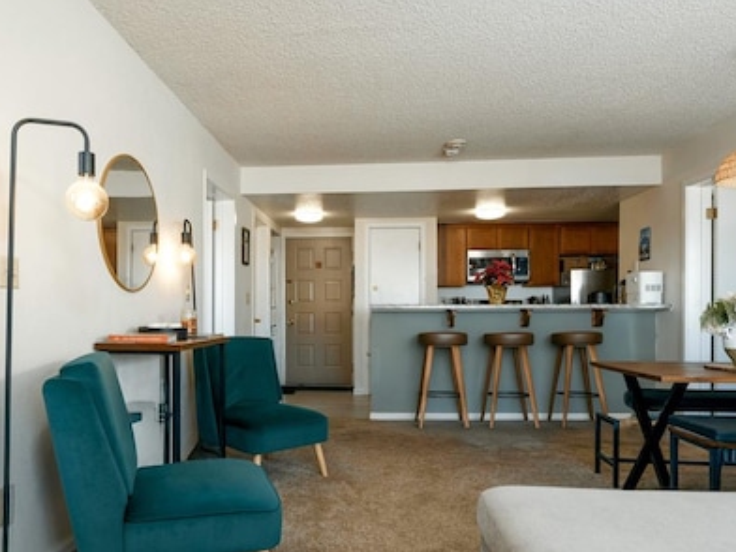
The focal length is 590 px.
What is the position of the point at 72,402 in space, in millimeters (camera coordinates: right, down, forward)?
(-876, 374, 1609)

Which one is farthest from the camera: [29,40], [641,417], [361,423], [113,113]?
[361,423]

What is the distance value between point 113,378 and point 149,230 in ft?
4.00

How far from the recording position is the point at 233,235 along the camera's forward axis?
195 inches

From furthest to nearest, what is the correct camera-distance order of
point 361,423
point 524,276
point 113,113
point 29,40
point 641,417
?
point 524,276 > point 361,423 > point 641,417 > point 113,113 > point 29,40

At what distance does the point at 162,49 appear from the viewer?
3.02m

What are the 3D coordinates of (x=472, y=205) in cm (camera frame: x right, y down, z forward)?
(107, -73, 651)

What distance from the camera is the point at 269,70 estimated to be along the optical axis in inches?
132

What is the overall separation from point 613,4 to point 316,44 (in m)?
1.35

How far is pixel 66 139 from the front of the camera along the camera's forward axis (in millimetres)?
2246

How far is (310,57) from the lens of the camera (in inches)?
126

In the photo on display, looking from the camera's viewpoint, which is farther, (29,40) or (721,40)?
(721,40)

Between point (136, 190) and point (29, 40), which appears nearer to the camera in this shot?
point (29, 40)

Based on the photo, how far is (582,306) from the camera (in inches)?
213

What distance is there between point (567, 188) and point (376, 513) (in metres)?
3.93

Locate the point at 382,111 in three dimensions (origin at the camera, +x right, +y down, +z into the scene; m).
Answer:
(0.07, -1.11, 4.14)

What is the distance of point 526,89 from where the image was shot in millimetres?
3871

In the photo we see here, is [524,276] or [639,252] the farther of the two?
[524,276]

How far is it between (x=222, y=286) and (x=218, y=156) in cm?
105

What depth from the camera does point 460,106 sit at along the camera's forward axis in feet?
13.5

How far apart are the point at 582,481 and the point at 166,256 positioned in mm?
2774

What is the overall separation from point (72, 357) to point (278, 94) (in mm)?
2184

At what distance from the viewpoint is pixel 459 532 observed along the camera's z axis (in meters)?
2.56
